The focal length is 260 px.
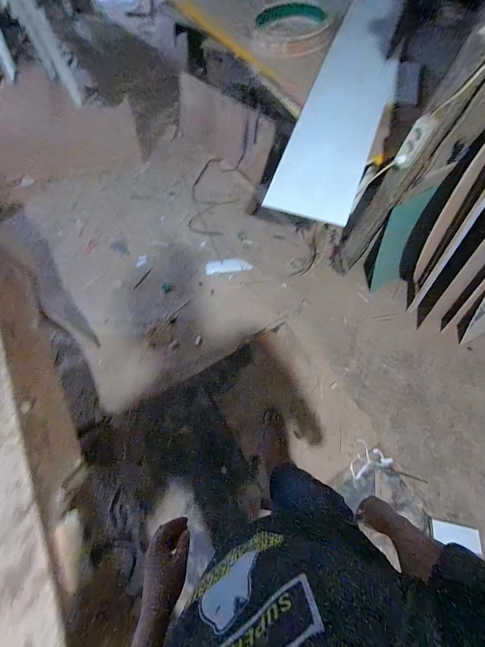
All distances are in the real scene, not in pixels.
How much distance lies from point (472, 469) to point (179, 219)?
2405 millimetres

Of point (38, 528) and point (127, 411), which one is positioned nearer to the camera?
point (38, 528)

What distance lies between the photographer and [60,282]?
68.74 inches

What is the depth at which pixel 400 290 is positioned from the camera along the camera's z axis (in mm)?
1618

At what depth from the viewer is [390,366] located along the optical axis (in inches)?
58.23

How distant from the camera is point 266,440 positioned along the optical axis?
4.443 ft

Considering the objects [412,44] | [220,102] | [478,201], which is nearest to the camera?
[478,201]

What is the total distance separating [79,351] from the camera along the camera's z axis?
1.55m

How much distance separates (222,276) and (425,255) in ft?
4.03

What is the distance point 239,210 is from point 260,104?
0.68 m

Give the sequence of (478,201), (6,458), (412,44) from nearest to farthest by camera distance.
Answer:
(6,458) → (478,201) → (412,44)

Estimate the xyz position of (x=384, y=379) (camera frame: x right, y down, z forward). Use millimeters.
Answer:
(812, 318, 1466)

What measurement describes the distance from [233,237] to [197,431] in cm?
142.3

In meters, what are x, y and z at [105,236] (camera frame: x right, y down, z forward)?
(-1.103, -0.697, 2.067)

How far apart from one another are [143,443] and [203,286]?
102.3 centimetres

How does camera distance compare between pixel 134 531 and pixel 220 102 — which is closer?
pixel 134 531

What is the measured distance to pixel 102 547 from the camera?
115.8 cm

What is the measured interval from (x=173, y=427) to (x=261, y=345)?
68.4cm

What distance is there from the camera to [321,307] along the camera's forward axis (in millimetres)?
1595

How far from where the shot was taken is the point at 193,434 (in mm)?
1416

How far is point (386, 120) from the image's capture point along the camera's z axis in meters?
1.27

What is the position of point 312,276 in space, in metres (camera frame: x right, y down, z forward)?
(0.477, -0.321, 1.756)

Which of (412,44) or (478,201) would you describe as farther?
(412,44)
